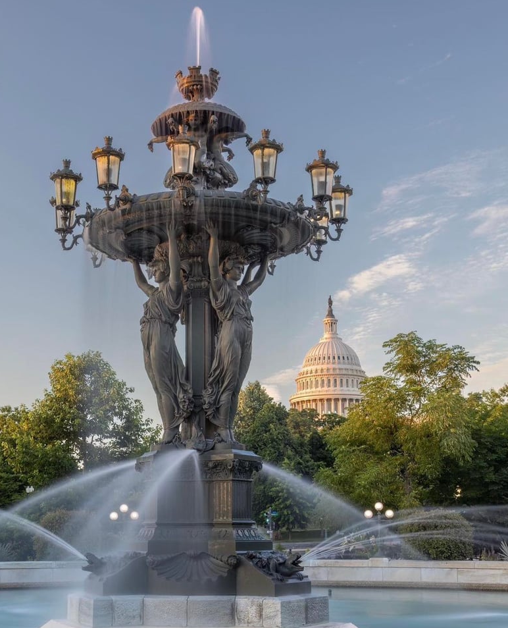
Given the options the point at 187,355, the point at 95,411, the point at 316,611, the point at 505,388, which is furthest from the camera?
the point at 505,388

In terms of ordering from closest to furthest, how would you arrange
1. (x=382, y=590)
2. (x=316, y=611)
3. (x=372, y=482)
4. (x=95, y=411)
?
(x=316, y=611), (x=382, y=590), (x=372, y=482), (x=95, y=411)

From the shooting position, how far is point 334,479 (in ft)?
140

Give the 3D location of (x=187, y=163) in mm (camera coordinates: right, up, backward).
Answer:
(-868, 1955, -10439)

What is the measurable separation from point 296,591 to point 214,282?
4415 millimetres

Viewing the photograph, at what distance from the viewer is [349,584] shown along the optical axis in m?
23.0

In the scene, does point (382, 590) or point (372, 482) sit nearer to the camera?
point (382, 590)

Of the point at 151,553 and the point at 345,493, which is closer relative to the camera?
the point at 151,553

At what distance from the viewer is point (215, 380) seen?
1161 cm

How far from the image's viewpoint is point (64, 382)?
47.5 meters

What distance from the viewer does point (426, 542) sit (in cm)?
2693

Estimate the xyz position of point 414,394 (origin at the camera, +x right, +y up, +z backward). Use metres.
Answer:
(8.27, -4.14, -41.28)

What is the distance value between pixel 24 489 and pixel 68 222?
36.2 m

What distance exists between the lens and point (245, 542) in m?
10.5

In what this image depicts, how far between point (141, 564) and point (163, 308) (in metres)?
3.63

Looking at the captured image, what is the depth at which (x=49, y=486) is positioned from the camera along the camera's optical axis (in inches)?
1680

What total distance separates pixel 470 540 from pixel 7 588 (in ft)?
49.2

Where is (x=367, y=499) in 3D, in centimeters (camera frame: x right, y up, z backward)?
(560, -914, -3962)

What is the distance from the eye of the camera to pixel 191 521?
1078 centimetres

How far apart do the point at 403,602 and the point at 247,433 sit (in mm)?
54783

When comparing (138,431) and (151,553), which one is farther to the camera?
(138,431)

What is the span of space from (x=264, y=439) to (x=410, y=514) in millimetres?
37565

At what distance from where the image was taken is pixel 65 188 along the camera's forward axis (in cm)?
1189
